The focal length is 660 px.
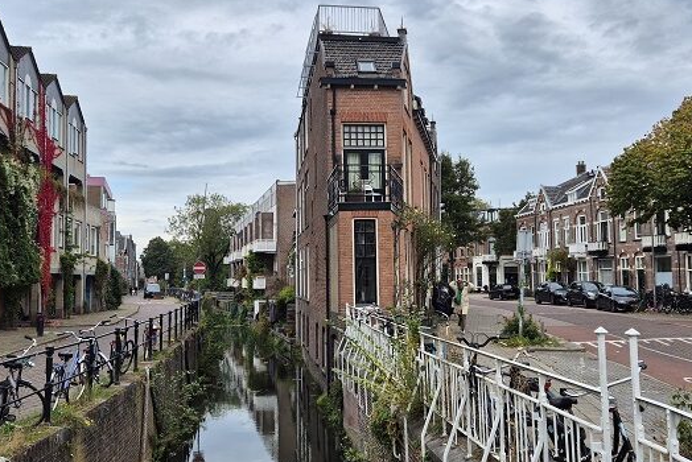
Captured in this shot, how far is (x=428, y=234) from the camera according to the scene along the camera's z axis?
20.5 meters

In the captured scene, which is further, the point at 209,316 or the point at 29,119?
the point at 209,316

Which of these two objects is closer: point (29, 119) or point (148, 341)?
point (148, 341)

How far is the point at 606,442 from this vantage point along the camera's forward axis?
13.7 feet

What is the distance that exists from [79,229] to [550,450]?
115ft

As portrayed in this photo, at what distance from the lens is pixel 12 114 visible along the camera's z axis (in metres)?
25.7

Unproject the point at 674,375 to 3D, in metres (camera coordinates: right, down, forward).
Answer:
(6.78, 2.98, 13.61)

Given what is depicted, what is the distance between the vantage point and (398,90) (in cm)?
1985

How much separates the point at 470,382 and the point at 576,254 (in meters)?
48.0

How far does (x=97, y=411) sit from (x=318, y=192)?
13328 mm

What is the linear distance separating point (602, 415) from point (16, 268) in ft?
80.1

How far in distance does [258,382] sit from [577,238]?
34986 mm

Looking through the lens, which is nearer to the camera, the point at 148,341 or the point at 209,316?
the point at 148,341

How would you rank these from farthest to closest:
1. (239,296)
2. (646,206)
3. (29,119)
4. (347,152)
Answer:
(239,296) → (646,206) → (29,119) → (347,152)

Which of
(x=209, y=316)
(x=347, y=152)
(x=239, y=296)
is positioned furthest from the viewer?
(x=239, y=296)

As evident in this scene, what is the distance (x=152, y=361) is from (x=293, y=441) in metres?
4.60

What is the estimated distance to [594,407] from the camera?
814 centimetres

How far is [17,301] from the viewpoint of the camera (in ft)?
86.3

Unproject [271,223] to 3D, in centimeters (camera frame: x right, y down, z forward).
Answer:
(-597, -59, 5338)

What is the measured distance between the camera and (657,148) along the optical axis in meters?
31.6

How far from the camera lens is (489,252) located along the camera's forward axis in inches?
2993

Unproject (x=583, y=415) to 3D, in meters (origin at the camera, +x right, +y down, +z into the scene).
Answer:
(2.53, 1.97, 7.06)

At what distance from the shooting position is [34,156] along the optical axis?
28779 mm
